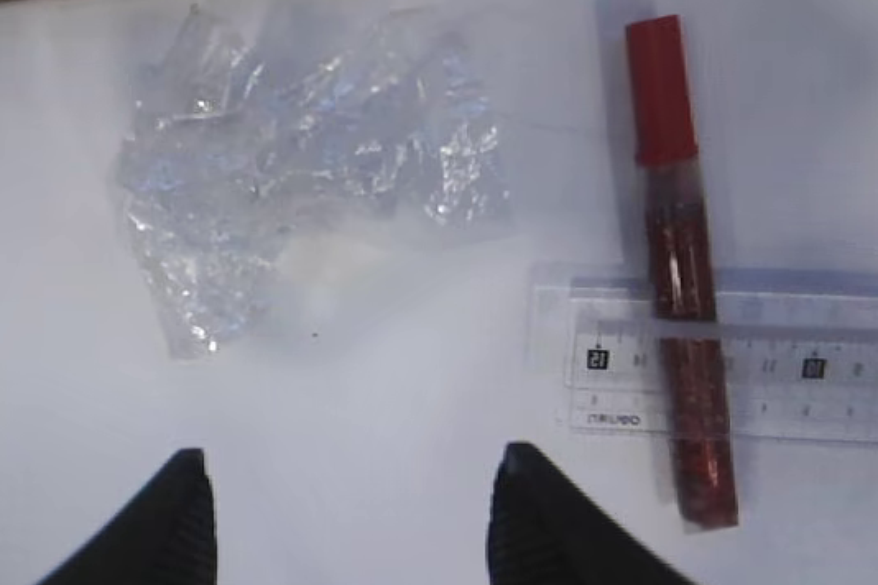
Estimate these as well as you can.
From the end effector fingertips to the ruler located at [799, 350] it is 0.130 m.
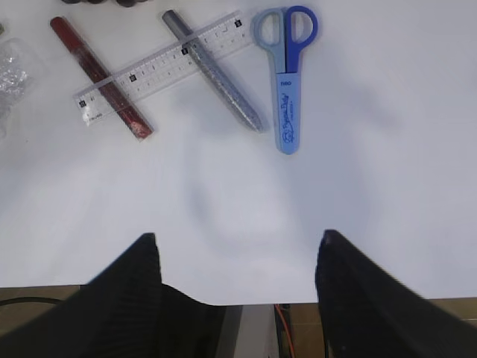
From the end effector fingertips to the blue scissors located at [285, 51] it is 0.228 m.
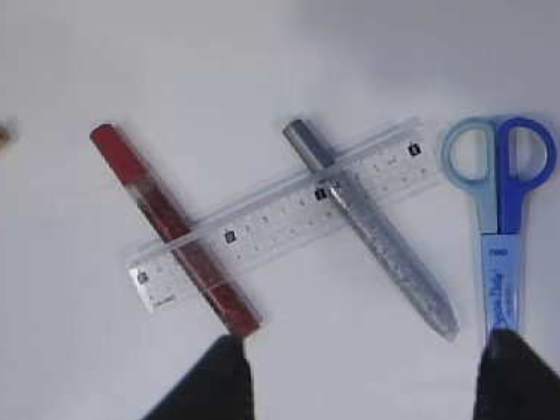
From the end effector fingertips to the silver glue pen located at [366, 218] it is 0.231 m.
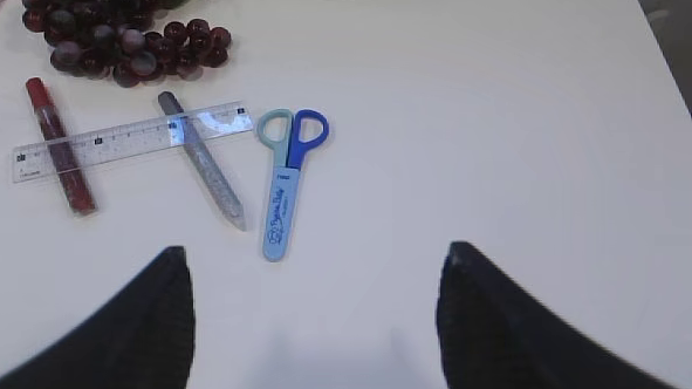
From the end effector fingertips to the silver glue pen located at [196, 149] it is 0.292 m.
